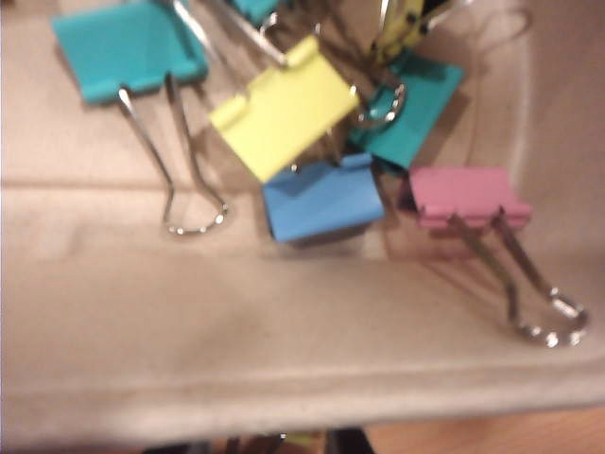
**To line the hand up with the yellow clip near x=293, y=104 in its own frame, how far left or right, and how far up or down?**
6 millimetres right; 60 millimetres up

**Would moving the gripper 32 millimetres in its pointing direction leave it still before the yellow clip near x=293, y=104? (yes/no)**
no

